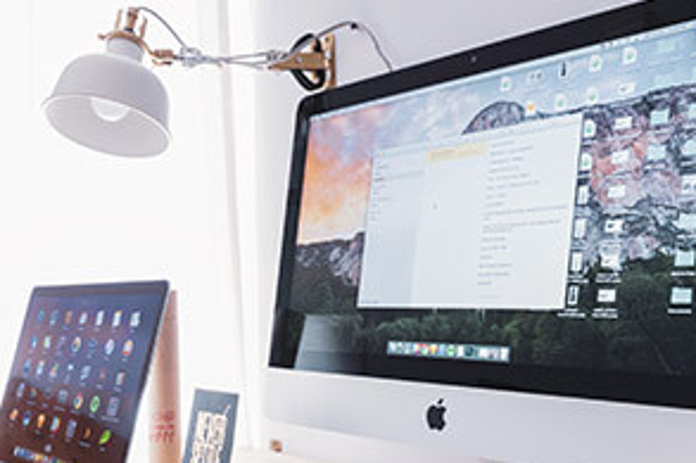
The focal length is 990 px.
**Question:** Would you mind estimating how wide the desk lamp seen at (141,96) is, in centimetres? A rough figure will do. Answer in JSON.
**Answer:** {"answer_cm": 16}

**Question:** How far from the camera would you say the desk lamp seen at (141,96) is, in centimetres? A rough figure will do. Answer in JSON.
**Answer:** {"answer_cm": 106}

